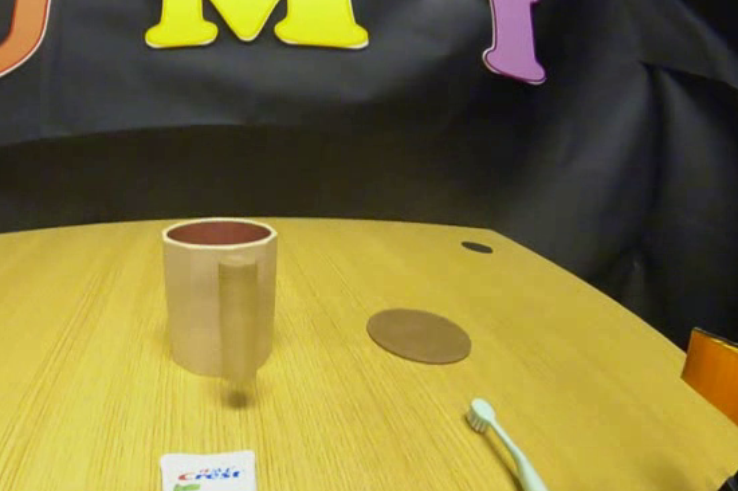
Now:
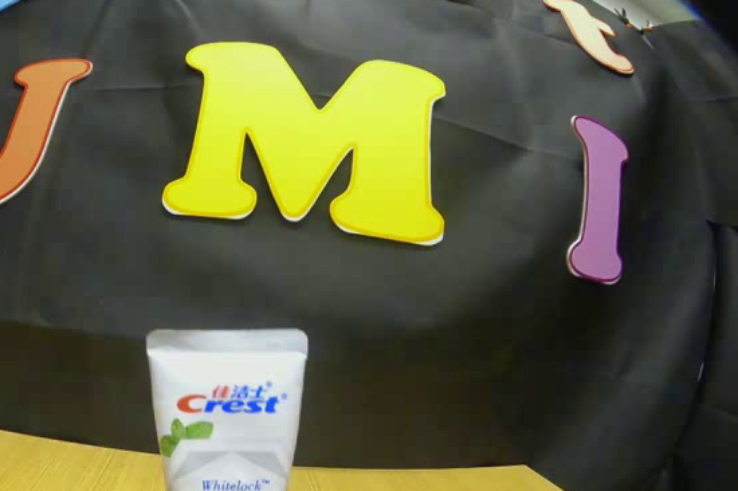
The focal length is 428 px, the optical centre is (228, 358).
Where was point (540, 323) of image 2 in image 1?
[469, 108]
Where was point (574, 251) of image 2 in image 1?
[490, 55]
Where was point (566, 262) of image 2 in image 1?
[483, 61]
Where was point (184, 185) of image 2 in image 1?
[160, 29]
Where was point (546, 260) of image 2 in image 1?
[463, 59]
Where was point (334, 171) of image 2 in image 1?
[274, 7]
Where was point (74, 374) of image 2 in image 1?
[98, 170]
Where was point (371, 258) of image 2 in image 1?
[314, 59]
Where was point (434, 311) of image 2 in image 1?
[370, 95]
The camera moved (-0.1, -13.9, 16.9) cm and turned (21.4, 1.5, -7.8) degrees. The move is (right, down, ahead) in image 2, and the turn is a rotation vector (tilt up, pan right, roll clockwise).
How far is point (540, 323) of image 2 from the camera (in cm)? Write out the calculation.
In image 1: (469, 108)
Lens distortion: too large to triangulate
Depth ≈ 47.8 cm
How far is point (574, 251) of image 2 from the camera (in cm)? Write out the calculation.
In image 1: (490, 55)
Lens distortion: too large to triangulate
Depth ≈ 44.5 cm
